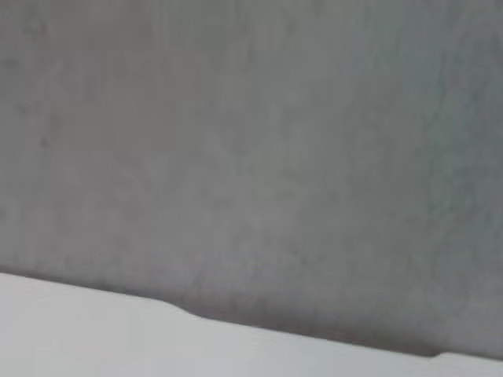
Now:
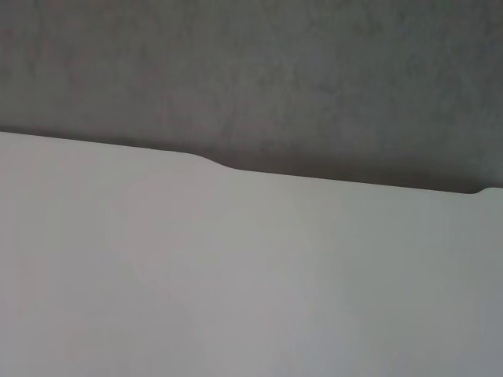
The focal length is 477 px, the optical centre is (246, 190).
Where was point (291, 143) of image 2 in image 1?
[259, 296]
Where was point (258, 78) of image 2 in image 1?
[231, 233]
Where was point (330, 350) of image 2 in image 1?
out of view
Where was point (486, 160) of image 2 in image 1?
[439, 325]
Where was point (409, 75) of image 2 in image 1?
[364, 240]
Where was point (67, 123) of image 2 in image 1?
[49, 264]
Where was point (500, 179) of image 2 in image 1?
[454, 345]
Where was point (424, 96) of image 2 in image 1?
[378, 260]
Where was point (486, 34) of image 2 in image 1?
[426, 211]
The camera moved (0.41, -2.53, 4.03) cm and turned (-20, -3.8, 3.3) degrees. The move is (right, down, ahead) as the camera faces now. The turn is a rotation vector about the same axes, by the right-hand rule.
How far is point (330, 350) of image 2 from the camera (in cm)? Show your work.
In image 1: out of view, so can't triangulate
Estimated depth ≈ 36.7 cm
